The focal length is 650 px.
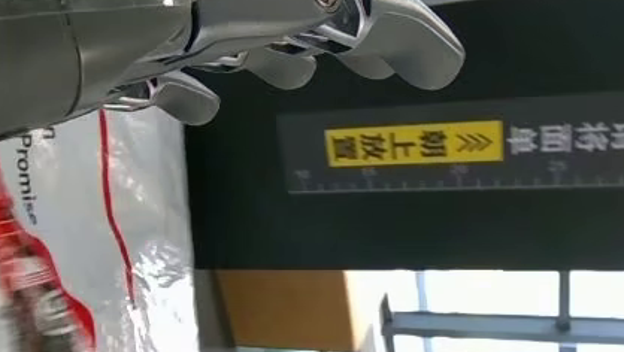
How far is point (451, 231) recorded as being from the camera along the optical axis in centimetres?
36.0

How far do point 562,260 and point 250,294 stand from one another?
0.790ft

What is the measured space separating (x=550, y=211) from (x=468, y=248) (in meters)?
0.048

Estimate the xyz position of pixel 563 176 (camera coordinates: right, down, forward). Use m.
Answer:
(0.126, 0.001, 0.332)

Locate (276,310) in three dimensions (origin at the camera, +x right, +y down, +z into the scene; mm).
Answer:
(-28, 108, 506)

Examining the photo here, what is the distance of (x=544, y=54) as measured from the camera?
1.034 ft

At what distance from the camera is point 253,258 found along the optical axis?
401 millimetres

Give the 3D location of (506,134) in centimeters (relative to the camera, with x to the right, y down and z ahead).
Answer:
(9.8, -2.0, 33.3)

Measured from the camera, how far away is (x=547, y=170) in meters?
0.333

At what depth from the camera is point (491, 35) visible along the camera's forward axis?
319mm

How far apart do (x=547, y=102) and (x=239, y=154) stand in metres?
0.167

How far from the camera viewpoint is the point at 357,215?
0.372m

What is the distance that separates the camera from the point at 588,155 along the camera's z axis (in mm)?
325

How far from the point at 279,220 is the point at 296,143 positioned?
0.162 ft

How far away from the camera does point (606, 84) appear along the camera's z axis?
0.311m

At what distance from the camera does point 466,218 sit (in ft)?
1.166
